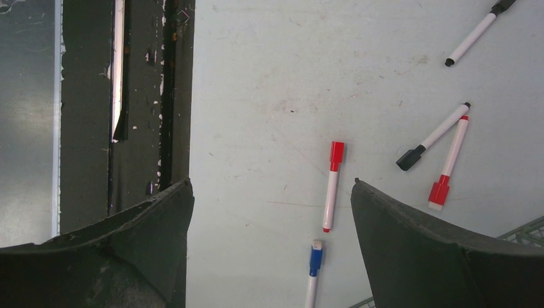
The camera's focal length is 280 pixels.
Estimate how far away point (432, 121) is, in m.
0.32
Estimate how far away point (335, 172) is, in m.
0.31
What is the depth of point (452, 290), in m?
0.07
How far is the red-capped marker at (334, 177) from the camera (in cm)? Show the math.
Real span ≈ 10.3 cm
Edges: (328, 232), (338, 142)
Apparent span = √((338 − 328)² + (232 − 142)²) = 91 px
Depth = focal length × real span / apparent span = 280 × 10.3 / 91 = 31.7 cm
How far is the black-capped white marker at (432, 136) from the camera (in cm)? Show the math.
Real span ≈ 10.7 cm
Edges: (400, 167), (469, 103)
Apparent span = √((469 − 400)² + (167 − 103)²) = 94 px
Depth = focal length × real span / apparent span = 280 × 10.7 / 94 = 31.9 cm
